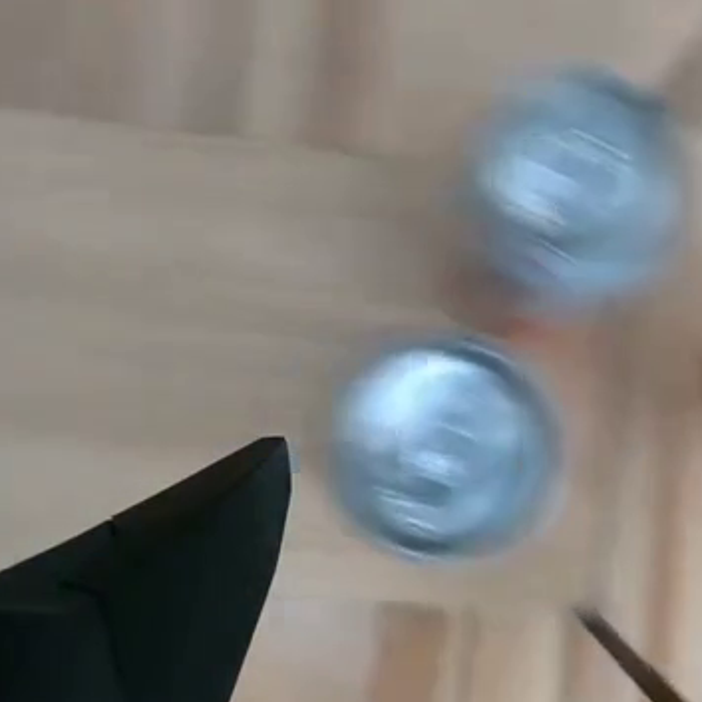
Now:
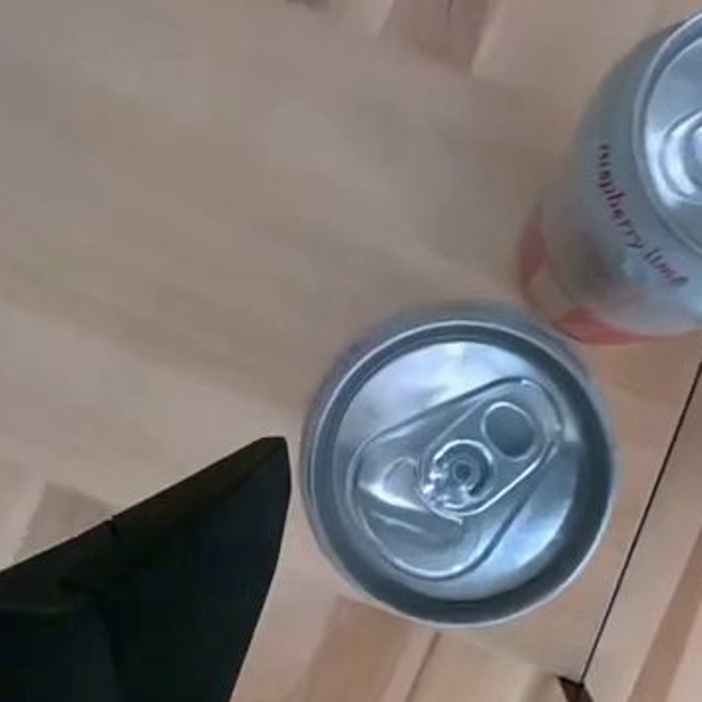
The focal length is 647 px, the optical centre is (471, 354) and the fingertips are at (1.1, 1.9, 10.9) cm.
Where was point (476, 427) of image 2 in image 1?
[455, 426]
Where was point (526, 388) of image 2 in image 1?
[482, 390]
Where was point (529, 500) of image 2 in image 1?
[505, 465]
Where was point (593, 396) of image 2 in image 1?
[533, 380]
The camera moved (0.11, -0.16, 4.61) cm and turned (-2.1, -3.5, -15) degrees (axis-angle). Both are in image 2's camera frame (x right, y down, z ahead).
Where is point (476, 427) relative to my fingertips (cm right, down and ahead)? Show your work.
Same point in image 1: (455, 426)
Lens distortion: small
Without the rotation = (455, 426) rotated by (2.1, 3.5, 15) degrees = (479, 401)
Parallax in y = 401 - 427 = -26 px
Pixels from centre = 401 - 354 = 47 px
Depth = (focal length * move down - pixels from centre * move ahead) / parallax = (647 * (-0.16) - 47 * 4.61) / (-26) = (-103.52 - 216.67) / (-26) = -320.19 / (-26) = 12.3 cm
Right of the camera = (x - centre x) * depth / focal length = (476 - 471) * 12.3 / 647 = 0.1 cm
Down from the camera = (y - centre y) * depth / focal length = (427 - 354) * 12.3 / 647 = 1.4 cm
From the fingertips = (right, down, depth) - fingertips = (0.1, 1.4, 12.3) - (1.1, 1.9, 10.9) = (-1.0, -0.5, 1.4) cm
Between the fingers? maybe
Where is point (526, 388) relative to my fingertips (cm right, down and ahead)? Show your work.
Same point in image 1: (482, 390)
Lens distortion: small
Without the rotation = (482, 390) rotated by (2.1, 3.5, 15) degrees = (515, 373)
Parallax in y = 373 - 388 = -15 px
Pixels from centre = 373 - 354 = 19 px
Depth = (focal length * move down - pixels from centre * move ahead) / parallax = (647 * (-0.16) - 19 * 4.61) / (-15) = (-103.52 - 87.59) / (-15) = -191.11 / (-15) = 12.7 cm
Right of the camera = (x - centre x) * depth / focal length = (526 - 471) * 12.7 / 647 = 1.1 cm
Down from the camera = (y - centre y) * depth / focal length = (388 - 354) * 12.7 / 647 = 0.7 cm
From the fingertips = (right, down, depth) - fingertips = (1.1, 0.7, 12.7) - (1.1, 1.9, 10.9) = (0.0, -1.2, 1.8) cm
Between the fingers? no
